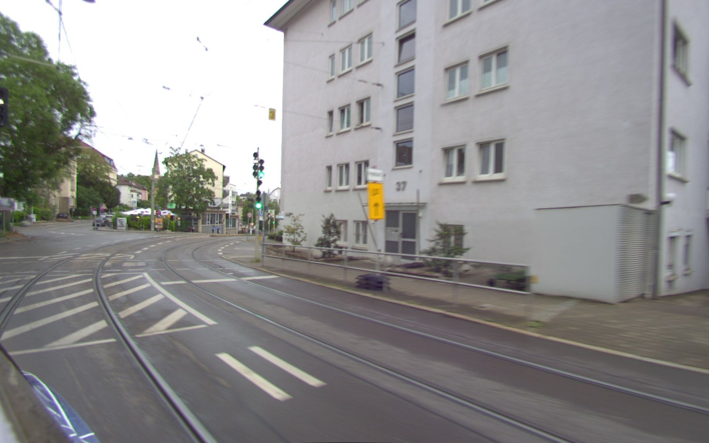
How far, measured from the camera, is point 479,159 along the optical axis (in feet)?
40.7

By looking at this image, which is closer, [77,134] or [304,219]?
[304,219]

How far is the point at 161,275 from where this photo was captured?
11017 mm

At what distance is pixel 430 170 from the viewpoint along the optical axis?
13861mm

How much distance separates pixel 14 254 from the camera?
58.3 feet

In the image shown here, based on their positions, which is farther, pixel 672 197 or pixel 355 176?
pixel 355 176

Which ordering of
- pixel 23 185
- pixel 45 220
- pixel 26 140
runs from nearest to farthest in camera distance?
pixel 26 140
pixel 23 185
pixel 45 220

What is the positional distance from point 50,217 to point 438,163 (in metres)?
75.6

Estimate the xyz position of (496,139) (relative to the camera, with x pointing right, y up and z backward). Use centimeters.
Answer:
(479, 254, -1196)

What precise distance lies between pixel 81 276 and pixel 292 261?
7005mm

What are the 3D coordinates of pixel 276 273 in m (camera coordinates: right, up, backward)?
(-2.36, -1.68, -11.91)

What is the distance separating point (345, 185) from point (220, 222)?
6385cm

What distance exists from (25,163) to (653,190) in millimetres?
37883

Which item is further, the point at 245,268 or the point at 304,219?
the point at 304,219

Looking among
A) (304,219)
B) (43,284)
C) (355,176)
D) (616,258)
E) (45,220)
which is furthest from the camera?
(45,220)

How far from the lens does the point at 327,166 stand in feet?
63.7

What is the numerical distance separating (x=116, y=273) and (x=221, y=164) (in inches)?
2667

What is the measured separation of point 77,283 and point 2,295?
1803 mm

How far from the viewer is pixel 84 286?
8931 mm

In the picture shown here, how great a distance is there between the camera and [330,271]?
11.9 meters

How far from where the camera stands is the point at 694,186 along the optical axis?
1142 cm

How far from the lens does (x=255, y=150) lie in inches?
659

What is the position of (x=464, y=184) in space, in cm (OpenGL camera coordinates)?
(398, 120, -1265)
